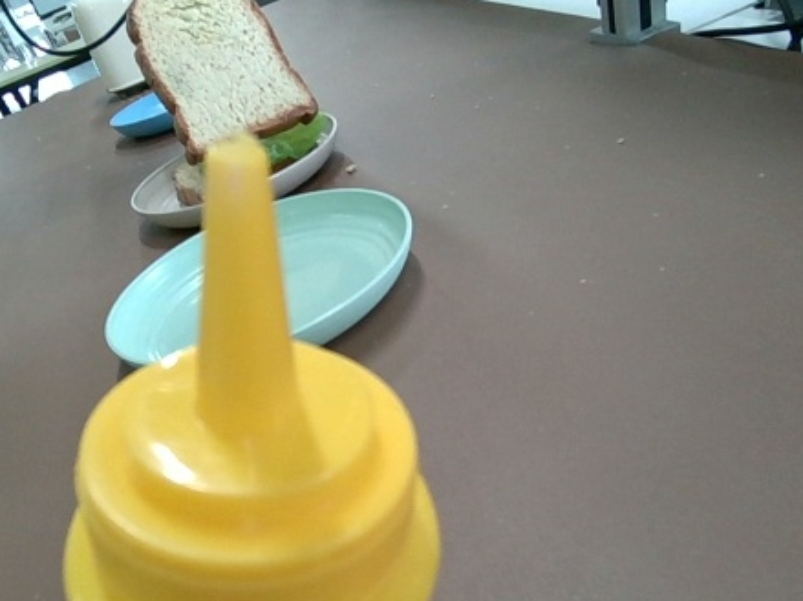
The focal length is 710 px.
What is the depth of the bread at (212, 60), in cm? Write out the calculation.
True size ≈ 11.0 cm
Edge pixels: (154, 90), (271, 31)
Size in the image = √((271 - 154)² + (90 - 31)²) = 131 px
Depth = focal length · true size / size in the image = 710 · 11.0 / 131 = 59.6 cm
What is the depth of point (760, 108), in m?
0.445
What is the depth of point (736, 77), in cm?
49.5
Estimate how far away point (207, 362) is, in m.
0.075
